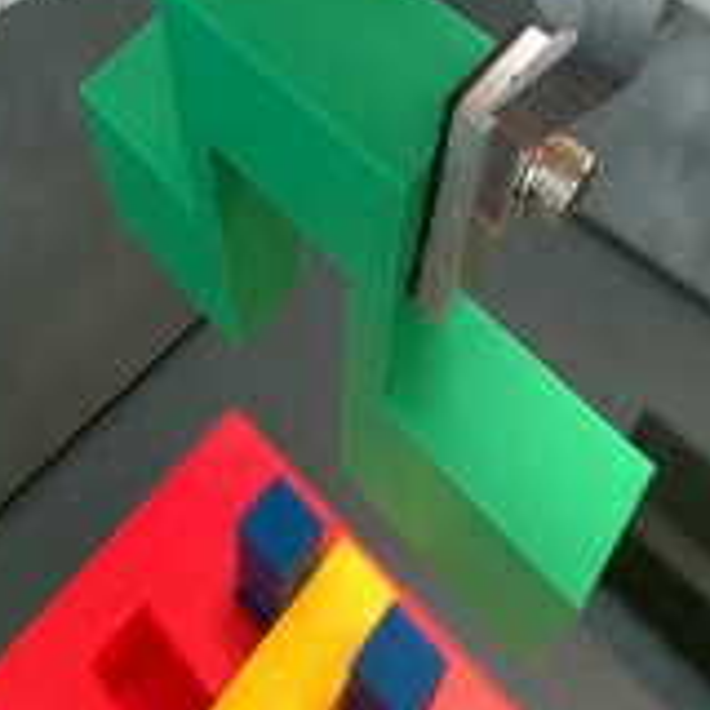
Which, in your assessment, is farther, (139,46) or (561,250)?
(561,250)

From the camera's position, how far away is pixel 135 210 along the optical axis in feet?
0.72

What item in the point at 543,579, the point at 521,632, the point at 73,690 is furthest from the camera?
the point at 73,690

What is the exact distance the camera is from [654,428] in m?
0.48

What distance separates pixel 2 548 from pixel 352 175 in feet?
1.25

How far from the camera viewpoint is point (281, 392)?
1.644ft

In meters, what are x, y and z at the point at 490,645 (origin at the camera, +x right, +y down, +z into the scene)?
(0.079, 0.128, 0.429)

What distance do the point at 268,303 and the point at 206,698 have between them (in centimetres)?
19.8

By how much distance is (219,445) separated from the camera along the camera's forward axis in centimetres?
40.7

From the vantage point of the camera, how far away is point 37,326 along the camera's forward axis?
1.426ft

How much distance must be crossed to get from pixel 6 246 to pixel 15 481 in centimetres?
11.3

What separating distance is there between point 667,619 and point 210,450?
279mm

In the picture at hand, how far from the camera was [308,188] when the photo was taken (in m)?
0.14

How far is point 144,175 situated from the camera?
0.20 meters

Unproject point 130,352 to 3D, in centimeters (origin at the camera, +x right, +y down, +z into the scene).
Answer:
(-15.8, -0.1, 47.8)

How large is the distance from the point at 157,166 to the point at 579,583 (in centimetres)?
13.2

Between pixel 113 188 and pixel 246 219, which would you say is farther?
pixel 113 188

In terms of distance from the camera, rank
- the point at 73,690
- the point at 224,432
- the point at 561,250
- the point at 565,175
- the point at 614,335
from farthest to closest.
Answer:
1. the point at 561,250
2. the point at 614,335
3. the point at 224,432
4. the point at 73,690
5. the point at 565,175

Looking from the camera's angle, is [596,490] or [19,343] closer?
[596,490]

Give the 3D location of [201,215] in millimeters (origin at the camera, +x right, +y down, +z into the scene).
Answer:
(-41, -28, 183)

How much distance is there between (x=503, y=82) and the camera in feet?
0.36

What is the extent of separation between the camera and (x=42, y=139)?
434 millimetres

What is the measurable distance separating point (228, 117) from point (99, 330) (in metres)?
0.35
